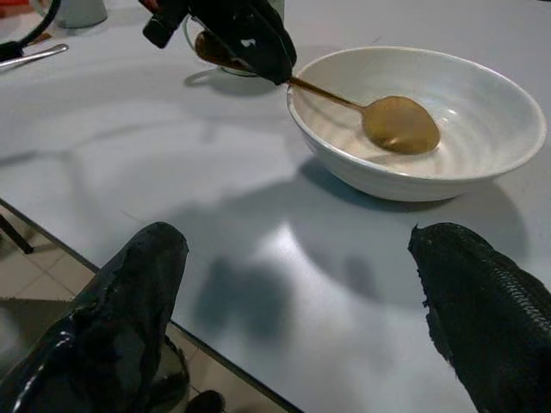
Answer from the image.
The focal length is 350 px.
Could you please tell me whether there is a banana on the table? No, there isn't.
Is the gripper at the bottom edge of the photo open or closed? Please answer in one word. Open
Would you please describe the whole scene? A pale, shiny tabletop fills most of the view, with a whitish bowl at the upper right and a gold-coloured spoon held over it by a dark gripper. Two black fingers reach in from the bottom corners, and parts of a few other items are visible along the top edge. A tiled floor shows beyond the table at the lower left.
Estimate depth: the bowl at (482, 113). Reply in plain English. It's 25.0 cm away.
